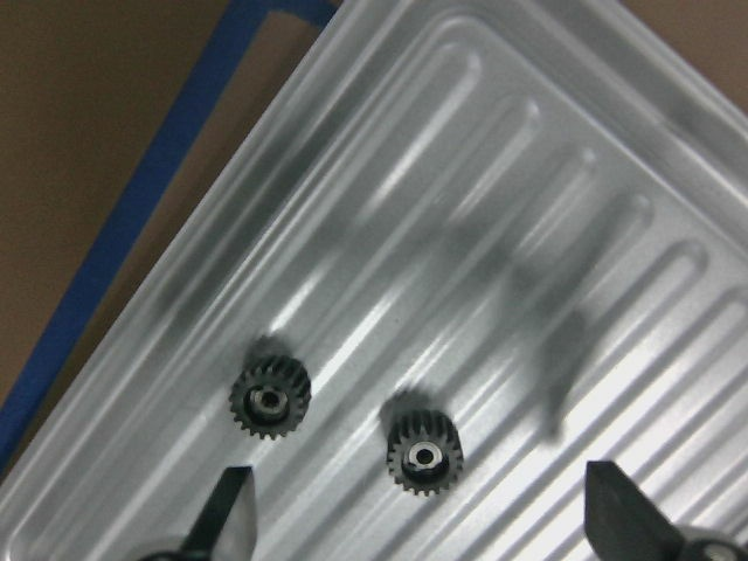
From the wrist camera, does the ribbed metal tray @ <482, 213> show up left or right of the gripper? Right.
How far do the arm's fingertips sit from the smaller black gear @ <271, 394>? 1.9 inches.
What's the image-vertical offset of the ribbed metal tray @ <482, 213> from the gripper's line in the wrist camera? Up by 3.0 inches.
